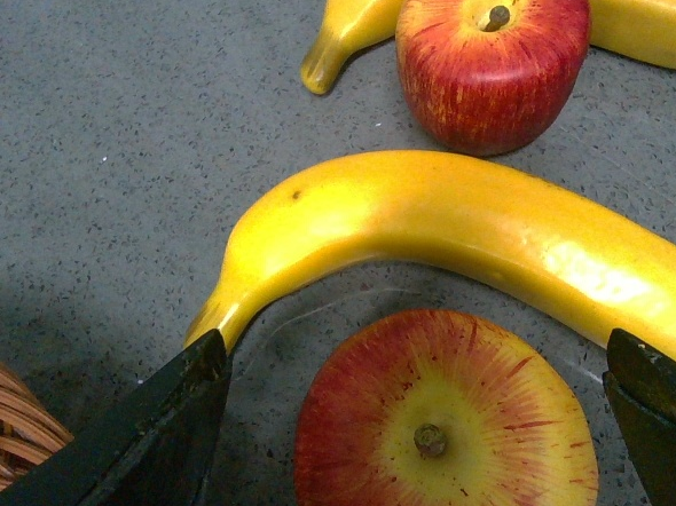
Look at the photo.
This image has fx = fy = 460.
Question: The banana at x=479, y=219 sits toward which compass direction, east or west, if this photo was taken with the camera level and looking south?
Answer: West.

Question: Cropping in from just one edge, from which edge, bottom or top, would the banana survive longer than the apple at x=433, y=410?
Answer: Bottom.

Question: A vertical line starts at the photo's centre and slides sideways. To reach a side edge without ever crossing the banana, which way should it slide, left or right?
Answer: Left.

